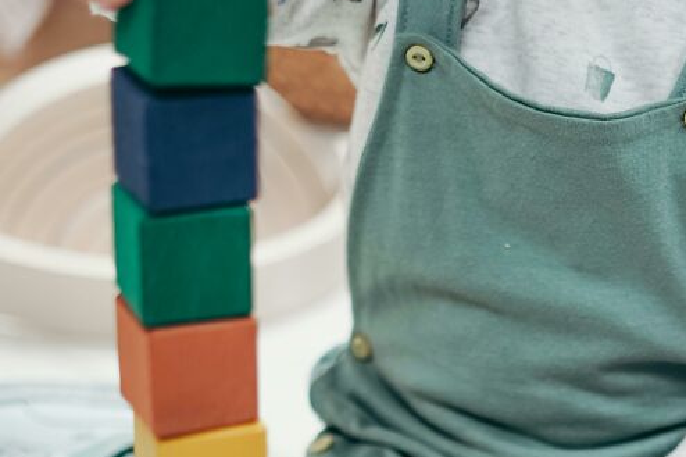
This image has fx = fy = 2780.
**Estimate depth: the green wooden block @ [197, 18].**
89.1 cm from the camera.

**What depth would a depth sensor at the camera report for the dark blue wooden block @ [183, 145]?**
Close to 91.3 cm.

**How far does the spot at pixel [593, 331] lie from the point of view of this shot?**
I'd estimate 116.2 cm.

